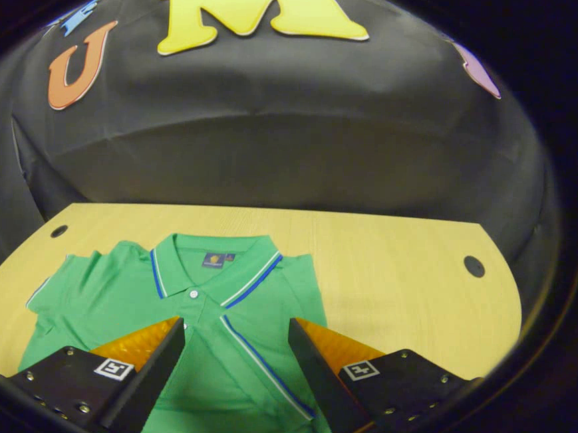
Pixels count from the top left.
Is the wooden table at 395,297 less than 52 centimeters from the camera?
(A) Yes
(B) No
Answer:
A
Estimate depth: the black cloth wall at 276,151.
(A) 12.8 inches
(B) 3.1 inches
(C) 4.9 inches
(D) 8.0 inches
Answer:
A
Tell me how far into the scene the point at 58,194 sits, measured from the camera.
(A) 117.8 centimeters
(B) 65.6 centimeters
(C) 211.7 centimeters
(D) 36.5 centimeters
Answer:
D
